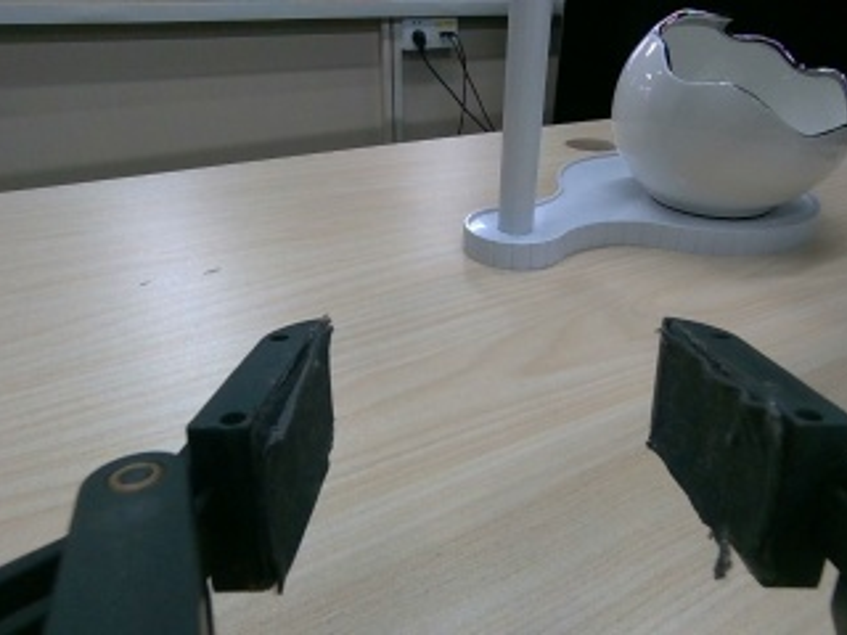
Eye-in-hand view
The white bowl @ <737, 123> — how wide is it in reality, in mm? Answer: 122 mm
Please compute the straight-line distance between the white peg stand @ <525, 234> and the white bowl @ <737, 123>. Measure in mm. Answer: About 119 mm, straight-line.
